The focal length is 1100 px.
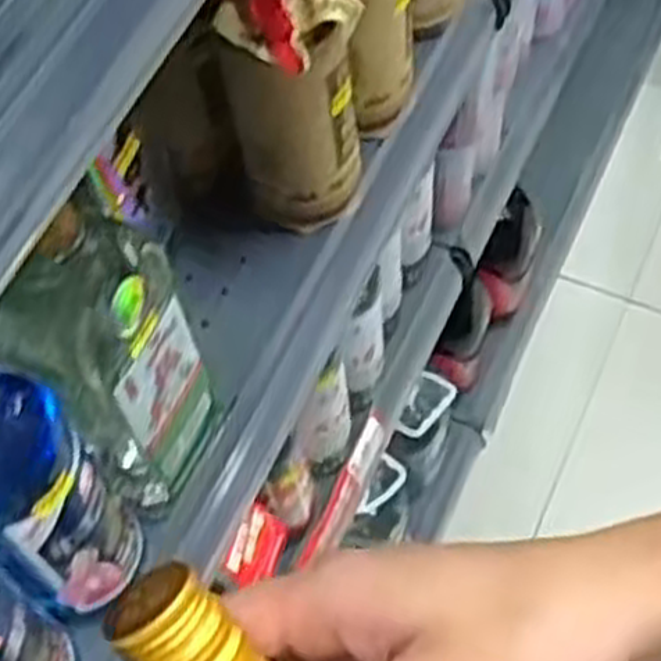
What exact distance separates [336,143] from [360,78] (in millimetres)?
63

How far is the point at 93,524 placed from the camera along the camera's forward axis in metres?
0.49

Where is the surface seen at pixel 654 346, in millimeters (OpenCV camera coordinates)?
(449, 23, 1529)

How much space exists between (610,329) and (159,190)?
3.384 ft

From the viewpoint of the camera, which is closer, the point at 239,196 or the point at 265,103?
the point at 265,103

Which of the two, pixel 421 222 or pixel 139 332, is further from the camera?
pixel 421 222

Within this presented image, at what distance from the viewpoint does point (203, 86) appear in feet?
2.09

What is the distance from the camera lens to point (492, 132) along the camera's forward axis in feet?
3.25

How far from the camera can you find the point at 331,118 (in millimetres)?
601

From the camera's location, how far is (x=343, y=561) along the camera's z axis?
0.31 meters

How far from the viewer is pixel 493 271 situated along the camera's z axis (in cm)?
126.6

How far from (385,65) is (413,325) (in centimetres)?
42.5

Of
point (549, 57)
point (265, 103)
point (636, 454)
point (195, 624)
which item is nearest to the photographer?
point (195, 624)

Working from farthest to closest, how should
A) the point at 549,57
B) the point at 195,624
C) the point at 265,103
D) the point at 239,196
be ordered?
1. the point at 549,57
2. the point at 239,196
3. the point at 265,103
4. the point at 195,624

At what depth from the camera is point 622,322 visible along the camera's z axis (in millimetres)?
1527

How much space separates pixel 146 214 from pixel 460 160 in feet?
1.40

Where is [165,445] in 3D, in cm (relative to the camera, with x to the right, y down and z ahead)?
(-8.2, 5.7, 54.7)

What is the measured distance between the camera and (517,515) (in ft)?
5.39

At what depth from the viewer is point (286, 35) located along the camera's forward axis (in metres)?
0.53

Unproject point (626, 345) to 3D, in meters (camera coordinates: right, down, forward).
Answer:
(0.414, 0.021, 1.542)

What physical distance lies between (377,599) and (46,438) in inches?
8.46

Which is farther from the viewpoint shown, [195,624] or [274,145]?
[274,145]

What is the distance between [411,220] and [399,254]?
3.1 cm
